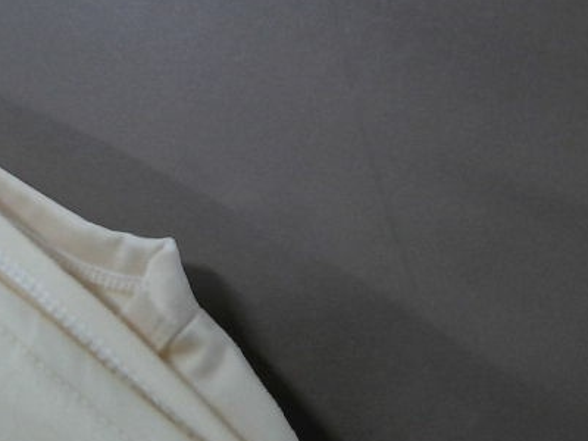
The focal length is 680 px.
Operator: How far off is the surface at (377, 293) from whoever took this picture?
(A) 35.0 cm
(B) 135.8 cm
(C) 68.9 cm
(D) 17.7 cm
Robot: D
Operator: Camera-to-surface at (125, 400) range?
(A) 16.9 cm
(B) 33.7 cm
Robot: A
Operator: Work out how far the surface at (228, 416) is from the camera's viewpoint.
(A) 31.7 cm
(B) 122.3 cm
(C) 62.3 cm
(D) 16.2 cm
Robot: D
Operator: depth from camera for the surface at (397, 141)
(A) 34.1 cm
(B) 17.9 cm
(C) 65.0 cm
(D) 124.1 cm
Robot: B
Operator: what is distance between the surface at (228, 416) and the surface at (344, 332)
(A) 3.8 cm
(B) 6.7 cm
Robot: A
